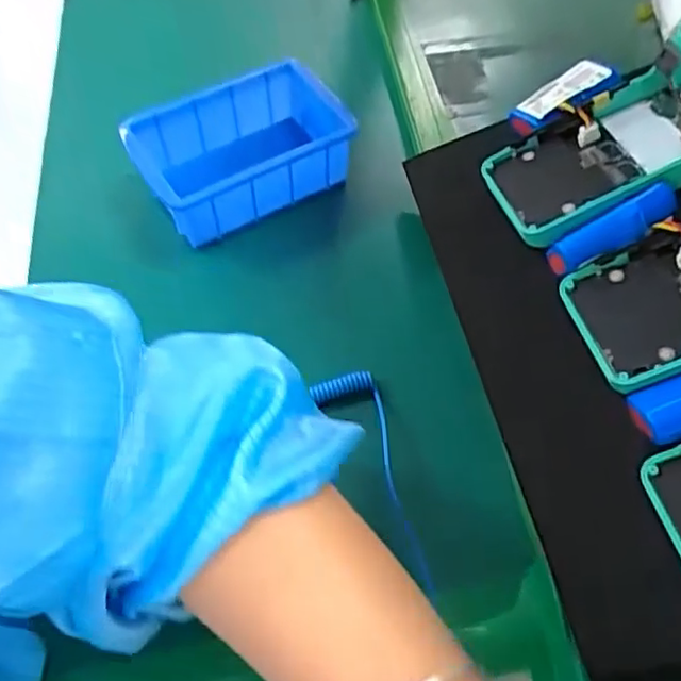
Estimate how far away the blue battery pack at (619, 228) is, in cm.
37.3
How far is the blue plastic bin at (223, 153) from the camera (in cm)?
49.6
